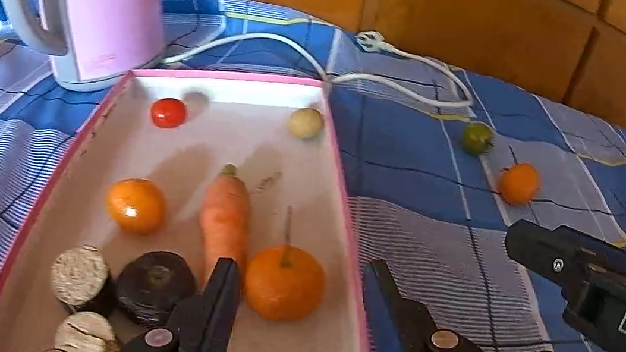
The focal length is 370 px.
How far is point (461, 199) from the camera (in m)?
0.286
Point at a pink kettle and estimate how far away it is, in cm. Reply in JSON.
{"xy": [99, 27], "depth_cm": 30.2}
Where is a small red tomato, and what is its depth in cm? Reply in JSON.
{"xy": [169, 113], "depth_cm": 28.6}
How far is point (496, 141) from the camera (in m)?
0.360
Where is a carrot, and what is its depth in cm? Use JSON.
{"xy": [225, 212], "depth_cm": 20.1}
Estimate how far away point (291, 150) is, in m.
0.293
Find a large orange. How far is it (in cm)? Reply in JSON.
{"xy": [284, 282], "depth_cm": 16.8}
